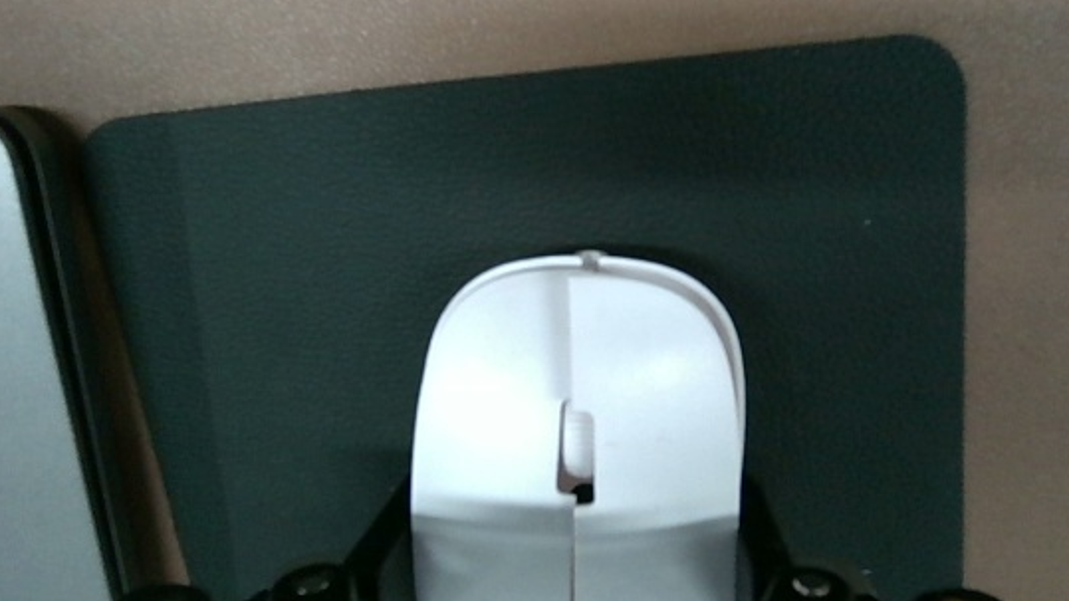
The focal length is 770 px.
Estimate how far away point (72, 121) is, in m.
0.140
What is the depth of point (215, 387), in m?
0.150
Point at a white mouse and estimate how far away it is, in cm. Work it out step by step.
Location: (580, 417)
Edge pixels: (411, 483), (738, 483)
Size in the image = 738 − 411 = 327 px
Physical size ≈ 5.9 cm
Depth = focal length × physical size ÷ size in the image = 770 × 5.9 ÷ 327 = 13.9 cm
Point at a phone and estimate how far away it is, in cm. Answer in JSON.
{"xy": [56, 518], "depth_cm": 14.6}
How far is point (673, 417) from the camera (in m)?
0.136
